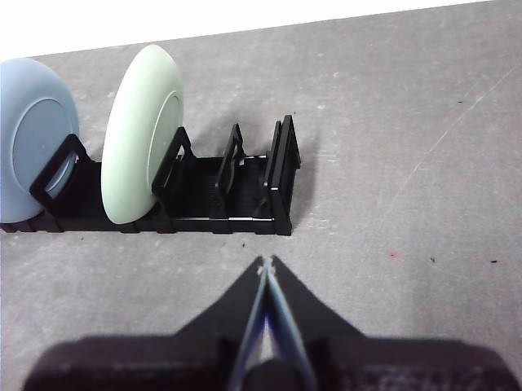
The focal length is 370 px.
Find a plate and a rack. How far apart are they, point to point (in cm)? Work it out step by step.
Plate: pixel (145, 118), depth: about 33.6 cm
Rack: pixel (238, 191), depth: about 46.1 cm
Gap across the image: about 10.0 cm
Depth gap = 46.1 - 33.6 = 12.5 cm
Straight-line distance = sqrt(gap across the image^2 + depth gap^2) = sqrt(10.0^2 + 12.5^2) = 16.0 cm
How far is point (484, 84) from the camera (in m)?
0.511
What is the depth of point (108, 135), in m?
0.315
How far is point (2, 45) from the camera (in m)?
0.906
